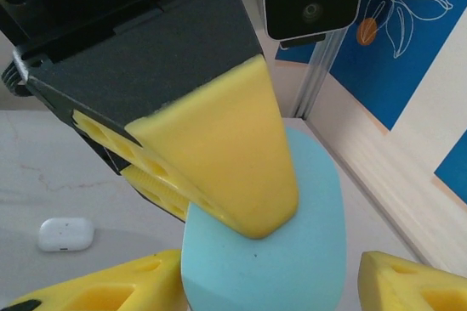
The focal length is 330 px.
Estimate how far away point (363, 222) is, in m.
0.629
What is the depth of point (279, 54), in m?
0.797
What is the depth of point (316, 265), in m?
0.077
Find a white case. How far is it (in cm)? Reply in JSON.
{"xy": [65, 234], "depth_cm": 40.6}
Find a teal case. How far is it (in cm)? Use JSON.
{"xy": [272, 275], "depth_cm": 7.5}
